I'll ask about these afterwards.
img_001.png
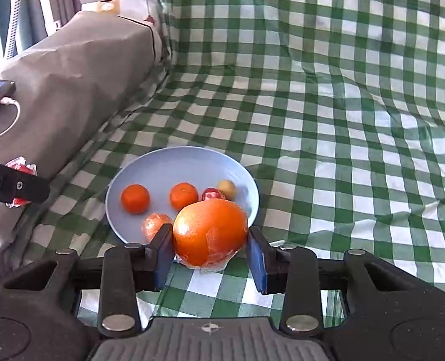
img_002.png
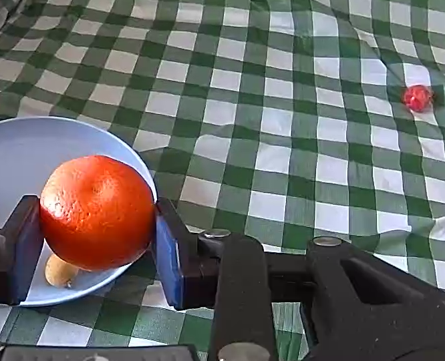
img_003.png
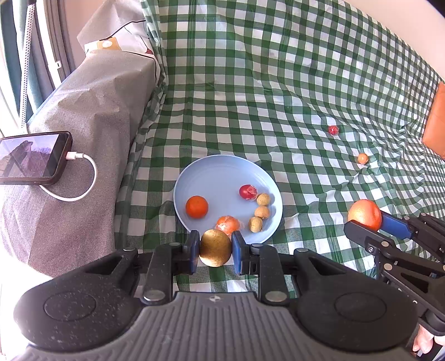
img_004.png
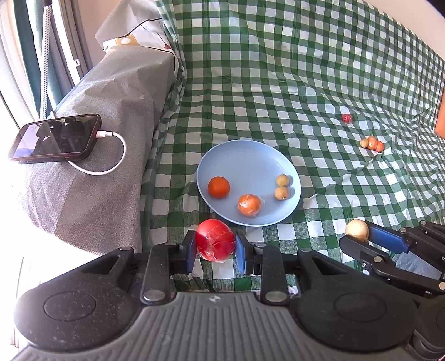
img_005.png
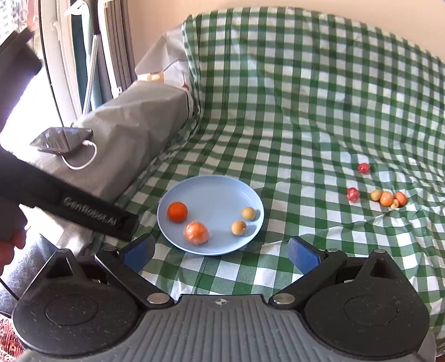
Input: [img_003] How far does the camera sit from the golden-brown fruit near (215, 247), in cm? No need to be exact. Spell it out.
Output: Thirteen centimetres
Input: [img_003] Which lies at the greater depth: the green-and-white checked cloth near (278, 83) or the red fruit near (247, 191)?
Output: The green-and-white checked cloth
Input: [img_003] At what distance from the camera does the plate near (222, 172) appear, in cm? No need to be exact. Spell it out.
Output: Forty centimetres
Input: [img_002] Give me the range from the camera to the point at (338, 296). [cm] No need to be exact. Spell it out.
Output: Eight centimetres
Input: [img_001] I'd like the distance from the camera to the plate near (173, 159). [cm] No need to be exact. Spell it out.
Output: Forty-five centimetres
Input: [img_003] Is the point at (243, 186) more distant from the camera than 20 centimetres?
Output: Yes
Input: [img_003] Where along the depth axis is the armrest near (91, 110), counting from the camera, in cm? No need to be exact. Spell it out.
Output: Twenty-six centimetres
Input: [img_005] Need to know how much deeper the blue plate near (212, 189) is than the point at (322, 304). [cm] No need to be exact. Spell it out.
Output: Thirty-nine centimetres
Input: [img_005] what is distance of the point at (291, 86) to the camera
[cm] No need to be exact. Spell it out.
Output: Sixty centimetres
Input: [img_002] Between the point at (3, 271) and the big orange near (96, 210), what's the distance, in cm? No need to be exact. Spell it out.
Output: Four centimetres
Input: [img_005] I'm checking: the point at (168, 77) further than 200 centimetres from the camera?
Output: No
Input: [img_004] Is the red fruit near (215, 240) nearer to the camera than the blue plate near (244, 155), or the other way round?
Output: The red fruit
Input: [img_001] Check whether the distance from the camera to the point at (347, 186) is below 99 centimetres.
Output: Yes
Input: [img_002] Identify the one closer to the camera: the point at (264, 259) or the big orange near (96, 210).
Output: The point at (264, 259)
